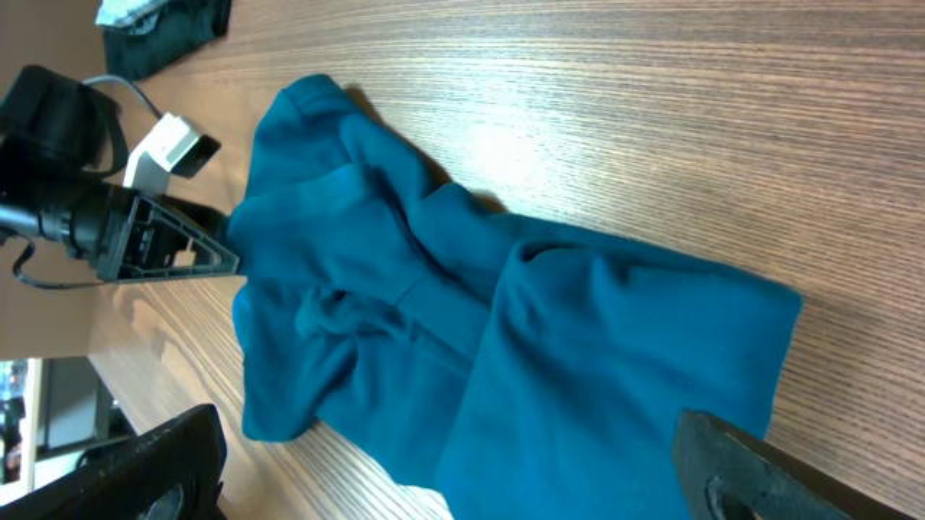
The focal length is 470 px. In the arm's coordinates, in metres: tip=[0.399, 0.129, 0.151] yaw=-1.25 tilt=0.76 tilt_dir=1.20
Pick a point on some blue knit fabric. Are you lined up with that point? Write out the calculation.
Blue knit fabric: at (502, 341)
Going straight down, the gripper lands at: (638, 348)
Gap right in the picture ≈ -0.062 m
Gap up in the picture ≈ -0.002 m
Picture right, in the arm's axes = (cos(yaw), sin(yaw)) = (cos(-1.25), sin(-1.25)) = (0.315, -0.949)
Picture up, in the arm's axes = (-sin(yaw), cos(yaw)) = (0.949, 0.315)
Move = gap right × picture right + gap up × picture up = -0.062 × (0.315, -0.949) + (-0.002) × (0.949, 0.315) = (-0.021, 0.058) m
Goal = tip + move = (0.399, 0.129) + (-0.021, 0.058) = (0.378, 0.187) m
Distance to move = √((-0.021)² + 0.058²) = 0.062 m
Lined up (within 0.02 m)? 0.062 ≥ 0.02, so no
